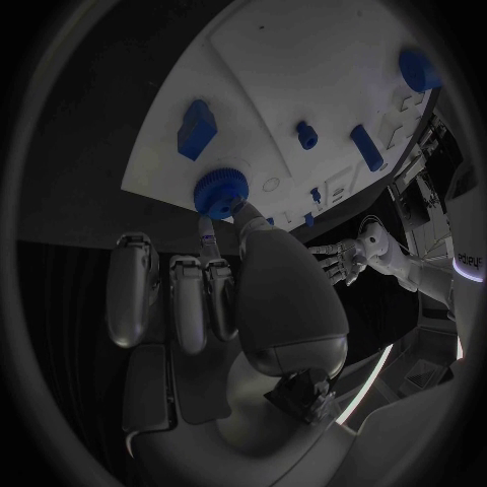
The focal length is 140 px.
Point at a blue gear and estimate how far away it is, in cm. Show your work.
Location: (215, 192)
Edge pixels: (200, 213), (239, 172)
Apparent size = sqrt((239 - 200)**2 + (213 - 172)**2) = 57 px
Physical size ~ 5.3 cm
Depth = focal length * physical size / apparent size = 140 * 5.3 / 57 = 13.0 cm
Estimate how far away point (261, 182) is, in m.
0.157
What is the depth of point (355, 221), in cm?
103.6
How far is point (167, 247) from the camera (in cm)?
23.6
